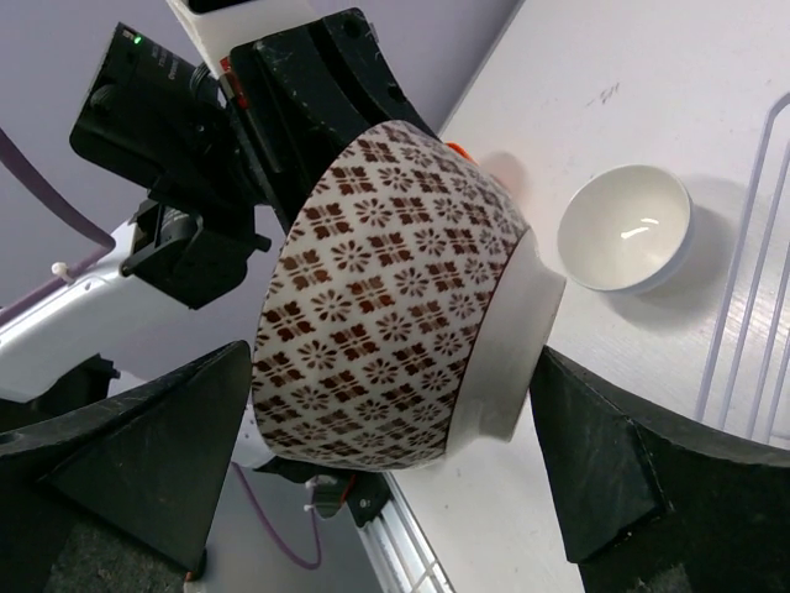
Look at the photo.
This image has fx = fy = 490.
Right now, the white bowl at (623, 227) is 38 cm from the gripper tips.
